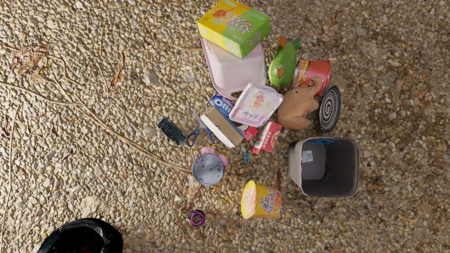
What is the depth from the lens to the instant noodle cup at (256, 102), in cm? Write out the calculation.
Edge pixels: (269, 86), (243, 124)
Physical size parallel to the image plane: about 15.9 cm
Size in pixels = sqrt((269 - 243)^2 + (124 - 86)^2) = 46 px
Focal length: about 320 px
Depth = focal length * physical size / size in pixels = 320 * 15.9 / 46 = 110.6 cm
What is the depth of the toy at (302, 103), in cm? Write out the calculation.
Edge pixels: (314, 76), (291, 129)
Physical size parallel to the image plane: about 20.7 cm
Size in pixels = sqrt((314 - 291)^2 + (129 - 76)^2) = 58 px
Depth = focal length * physical size / size in pixels = 320 * 20.7 / 58 = 114.2 cm
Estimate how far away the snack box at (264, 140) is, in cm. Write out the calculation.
Edge pixels: (272, 121), (257, 154)
Physical size parallel to the image plane: about 13.1 cm
Size in pixels = sqrt((272 - 257)^2 + (154 - 121)^2) = 36 px
Depth = focal length * physical size / size in pixels = 320 * 13.1 / 36 = 116.4 cm
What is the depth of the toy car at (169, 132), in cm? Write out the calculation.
Edge pixels: (159, 119), (183, 142)
Physical size parallel to the image plane: about 12.0 cm
Size in pixels = sqrt((183 - 159)^2 + (142 - 119)^2) = 33 px
Depth = focal length * physical size / size in pixels = 320 * 12.0 / 33 = 116.4 cm
